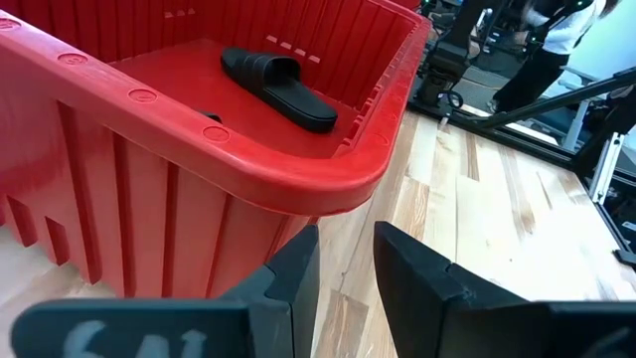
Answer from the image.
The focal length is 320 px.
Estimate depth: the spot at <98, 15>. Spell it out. Forty-three centimetres
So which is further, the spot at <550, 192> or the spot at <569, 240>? The spot at <550, 192>
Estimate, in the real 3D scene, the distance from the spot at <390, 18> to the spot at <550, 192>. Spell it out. Forty-five centimetres
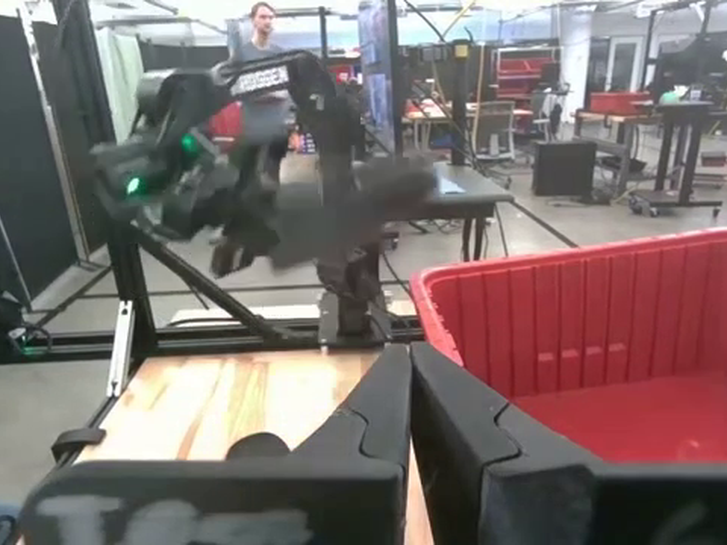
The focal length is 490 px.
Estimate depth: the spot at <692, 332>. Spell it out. Sixty-five centimetres
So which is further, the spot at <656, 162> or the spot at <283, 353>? The spot at <656, 162>
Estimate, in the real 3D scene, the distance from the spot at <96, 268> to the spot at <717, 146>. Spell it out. Five hundred seventy-six centimetres
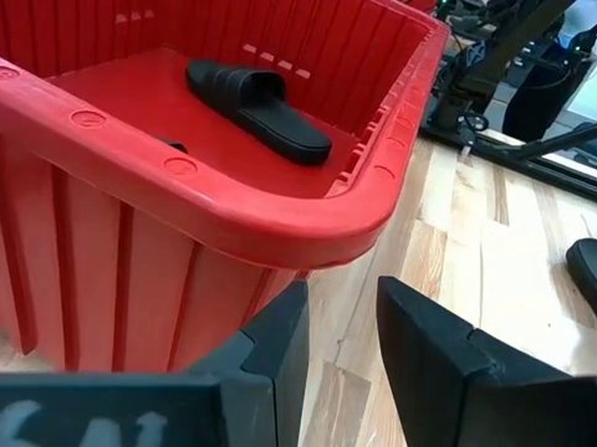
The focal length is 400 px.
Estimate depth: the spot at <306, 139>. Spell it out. Fifty-two centimetres
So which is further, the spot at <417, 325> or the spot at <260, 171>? The spot at <260, 171>
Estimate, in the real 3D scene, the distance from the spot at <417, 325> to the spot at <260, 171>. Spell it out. Forty-three centimetres
